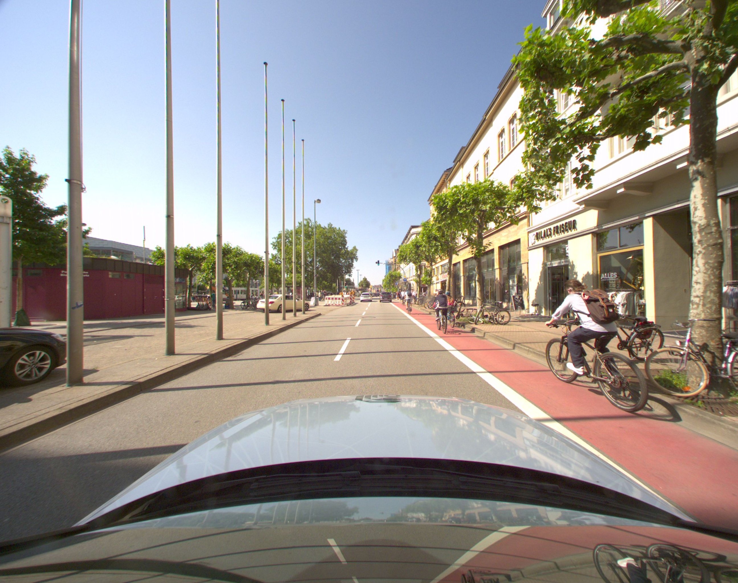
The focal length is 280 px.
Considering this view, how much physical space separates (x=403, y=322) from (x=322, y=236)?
46027 millimetres

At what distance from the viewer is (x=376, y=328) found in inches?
442

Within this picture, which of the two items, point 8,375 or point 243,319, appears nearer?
point 8,375

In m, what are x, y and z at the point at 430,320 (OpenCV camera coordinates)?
(2.92, 1.59, 14.28)

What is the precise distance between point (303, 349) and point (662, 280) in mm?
11724

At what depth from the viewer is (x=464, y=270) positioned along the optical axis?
29006 millimetres

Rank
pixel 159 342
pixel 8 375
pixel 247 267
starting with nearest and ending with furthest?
pixel 8 375 → pixel 159 342 → pixel 247 267

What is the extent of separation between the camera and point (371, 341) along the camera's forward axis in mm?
8463

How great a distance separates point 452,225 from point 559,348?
444 inches

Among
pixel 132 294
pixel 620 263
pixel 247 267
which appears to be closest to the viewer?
pixel 620 263

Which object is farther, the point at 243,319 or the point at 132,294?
the point at 132,294

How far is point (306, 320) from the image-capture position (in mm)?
15282

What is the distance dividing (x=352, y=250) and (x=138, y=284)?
45.7m

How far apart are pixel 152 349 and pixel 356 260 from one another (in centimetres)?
5692

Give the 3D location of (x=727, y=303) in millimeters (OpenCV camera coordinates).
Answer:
(8728, 324, 6816)

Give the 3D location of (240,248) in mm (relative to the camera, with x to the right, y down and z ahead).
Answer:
(-12693, -3925, 26288)

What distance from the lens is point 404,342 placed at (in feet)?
26.5

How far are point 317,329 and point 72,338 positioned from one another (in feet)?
24.9

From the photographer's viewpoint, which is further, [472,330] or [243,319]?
[243,319]

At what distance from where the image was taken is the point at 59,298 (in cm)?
1400

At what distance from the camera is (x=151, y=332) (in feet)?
33.7

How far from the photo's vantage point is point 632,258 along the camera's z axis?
1078 centimetres

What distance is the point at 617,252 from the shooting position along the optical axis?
11.7 metres
